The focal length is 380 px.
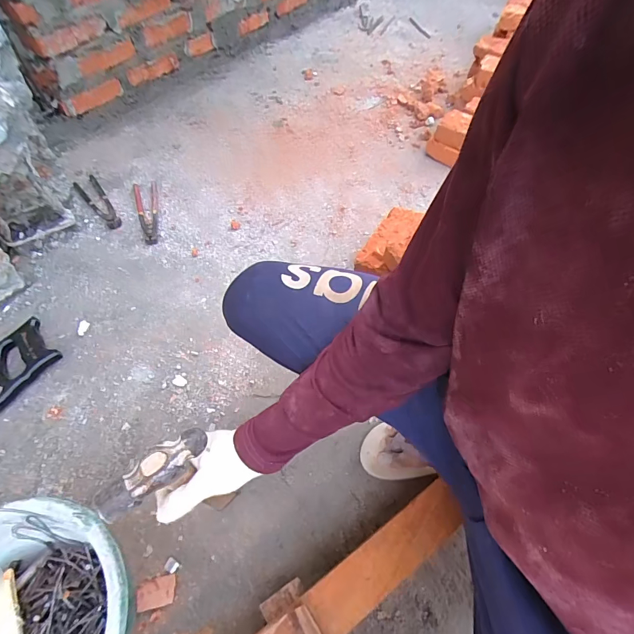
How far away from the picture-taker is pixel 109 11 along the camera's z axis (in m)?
0.99

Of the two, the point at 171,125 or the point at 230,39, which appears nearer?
the point at 171,125

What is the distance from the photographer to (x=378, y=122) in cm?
121.7

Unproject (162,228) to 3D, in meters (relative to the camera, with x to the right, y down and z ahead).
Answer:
(-0.376, -0.216, 0.935)

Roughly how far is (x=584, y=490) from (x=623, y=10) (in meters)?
0.22

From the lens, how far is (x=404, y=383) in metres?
0.38

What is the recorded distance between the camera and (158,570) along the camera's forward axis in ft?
1.84

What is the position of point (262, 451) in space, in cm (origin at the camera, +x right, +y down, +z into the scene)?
(-5.9, 14.6, 41.5)

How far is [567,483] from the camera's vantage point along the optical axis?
0.703 ft

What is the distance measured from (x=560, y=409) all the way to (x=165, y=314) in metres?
0.75

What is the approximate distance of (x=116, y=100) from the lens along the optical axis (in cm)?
113.5

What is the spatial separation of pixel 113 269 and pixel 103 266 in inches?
0.89

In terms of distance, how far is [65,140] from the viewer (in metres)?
1.07

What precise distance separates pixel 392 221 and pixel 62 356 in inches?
28.46

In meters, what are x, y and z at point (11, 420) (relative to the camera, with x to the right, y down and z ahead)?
(-0.544, 0.184, 0.681)

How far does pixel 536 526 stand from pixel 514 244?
172mm

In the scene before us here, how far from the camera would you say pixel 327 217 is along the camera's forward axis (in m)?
0.98

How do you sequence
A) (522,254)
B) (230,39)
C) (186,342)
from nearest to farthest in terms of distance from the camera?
(522,254) → (186,342) → (230,39)

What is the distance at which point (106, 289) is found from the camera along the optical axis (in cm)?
83.6

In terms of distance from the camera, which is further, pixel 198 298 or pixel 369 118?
pixel 369 118

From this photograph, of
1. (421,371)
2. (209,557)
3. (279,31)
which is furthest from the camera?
(279,31)

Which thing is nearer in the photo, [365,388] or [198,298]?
[365,388]

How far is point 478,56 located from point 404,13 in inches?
27.33
